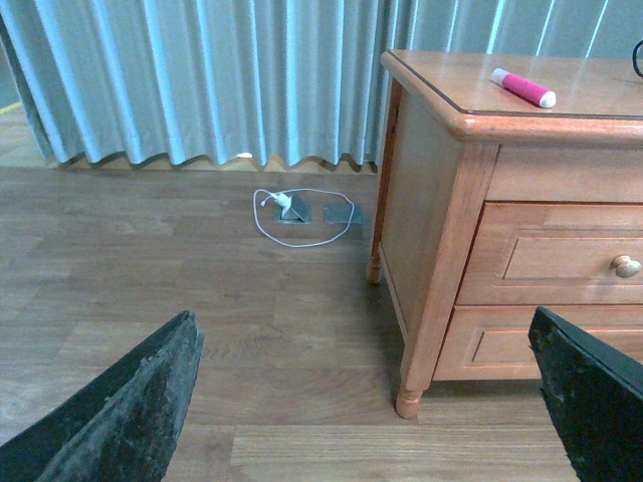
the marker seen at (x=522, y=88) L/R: right
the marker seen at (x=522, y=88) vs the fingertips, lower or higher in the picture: higher
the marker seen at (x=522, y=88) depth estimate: 42 centimetres
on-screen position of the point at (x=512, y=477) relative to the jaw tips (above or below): below
